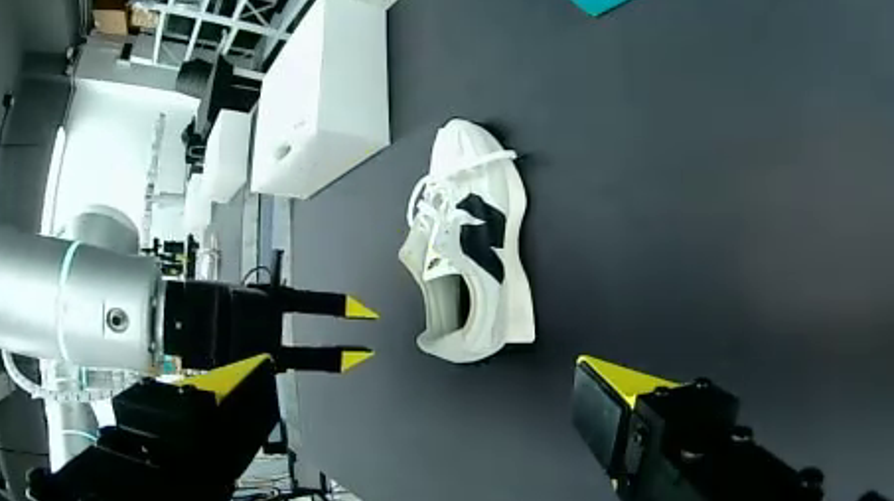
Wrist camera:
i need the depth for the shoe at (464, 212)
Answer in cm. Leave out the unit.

44.3

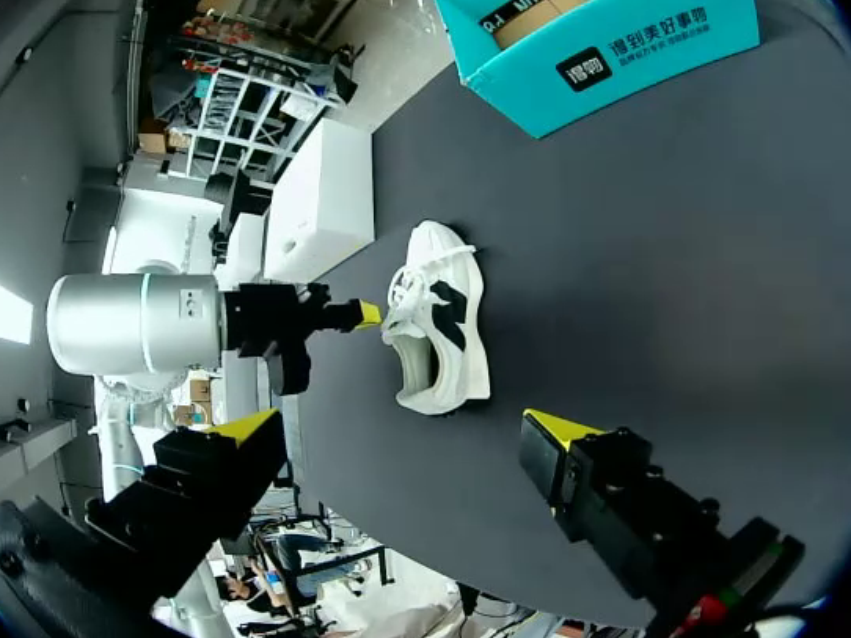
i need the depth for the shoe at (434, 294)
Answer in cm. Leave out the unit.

44.2

